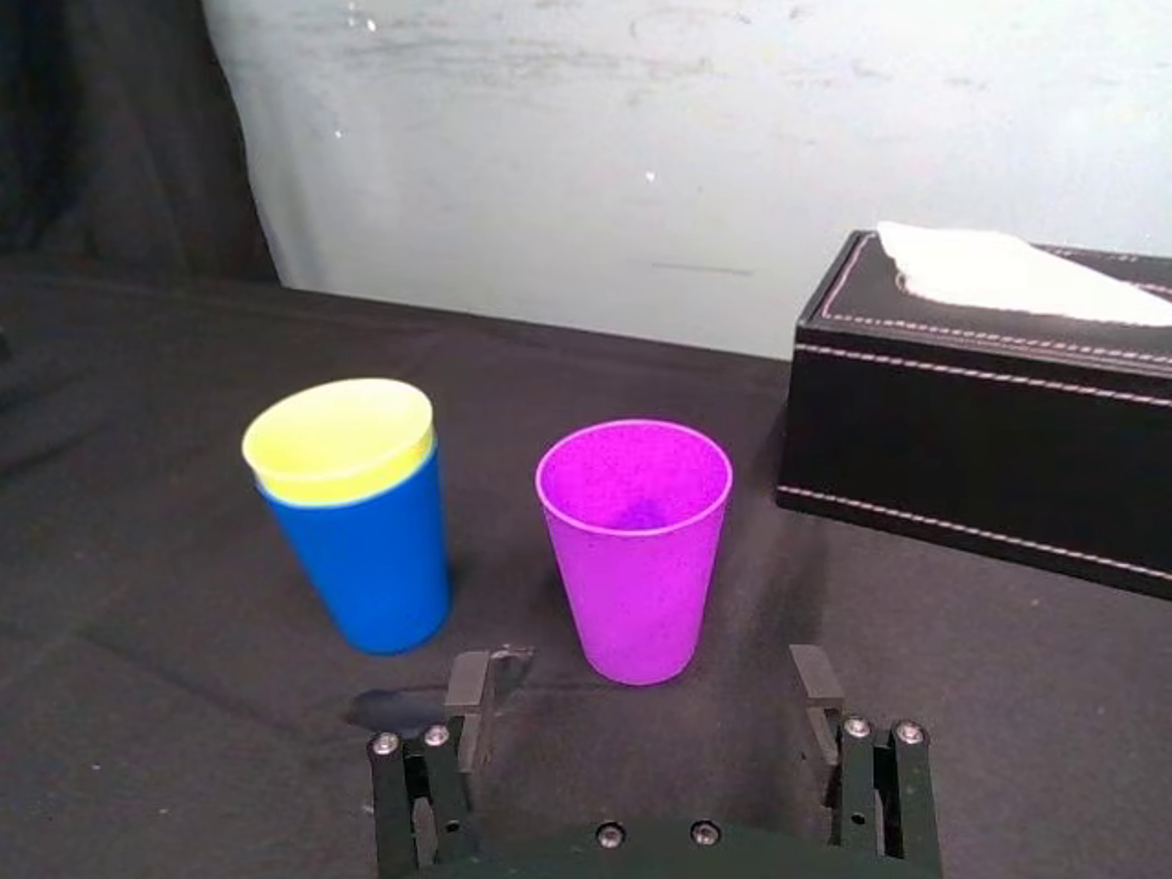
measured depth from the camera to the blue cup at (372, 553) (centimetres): 25
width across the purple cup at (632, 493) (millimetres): 53
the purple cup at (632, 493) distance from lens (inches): 11
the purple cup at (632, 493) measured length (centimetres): 9
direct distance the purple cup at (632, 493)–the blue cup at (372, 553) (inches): 4
